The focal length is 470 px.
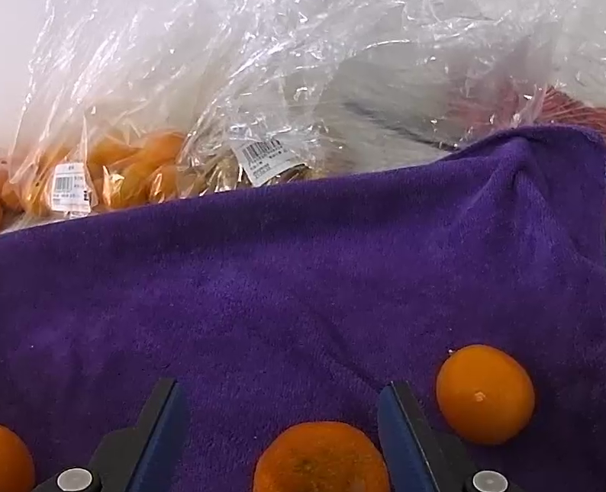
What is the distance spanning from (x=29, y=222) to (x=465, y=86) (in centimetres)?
35.3

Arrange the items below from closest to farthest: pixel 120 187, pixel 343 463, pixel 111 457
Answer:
pixel 111 457
pixel 343 463
pixel 120 187

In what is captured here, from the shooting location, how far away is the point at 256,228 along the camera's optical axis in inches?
9.63

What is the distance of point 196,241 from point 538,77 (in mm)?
209

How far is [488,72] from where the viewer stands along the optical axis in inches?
8.88

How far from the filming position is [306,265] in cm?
23.2

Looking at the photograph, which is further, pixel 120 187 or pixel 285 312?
pixel 120 187

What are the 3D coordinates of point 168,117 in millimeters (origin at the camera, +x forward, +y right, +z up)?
(325, -97, 94)

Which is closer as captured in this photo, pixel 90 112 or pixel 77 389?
pixel 77 389

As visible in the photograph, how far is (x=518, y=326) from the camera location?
0.177 m

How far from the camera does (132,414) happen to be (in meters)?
0.181

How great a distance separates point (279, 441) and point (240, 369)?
61 millimetres

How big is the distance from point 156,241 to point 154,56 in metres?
0.146

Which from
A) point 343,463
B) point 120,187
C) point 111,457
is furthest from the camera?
point 120,187

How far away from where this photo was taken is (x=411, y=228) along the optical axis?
0.231 m

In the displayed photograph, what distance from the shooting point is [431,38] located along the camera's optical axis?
0.217m

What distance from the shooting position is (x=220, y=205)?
24.5 cm

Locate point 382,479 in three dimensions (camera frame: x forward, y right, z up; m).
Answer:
(0.122, 0.024, -0.067)

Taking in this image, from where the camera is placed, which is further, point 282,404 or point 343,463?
point 282,404

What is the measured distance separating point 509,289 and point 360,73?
135 mm

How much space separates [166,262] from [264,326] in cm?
7.8

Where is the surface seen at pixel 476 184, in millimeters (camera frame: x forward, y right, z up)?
(221, 86, 31)

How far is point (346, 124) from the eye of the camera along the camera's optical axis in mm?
260
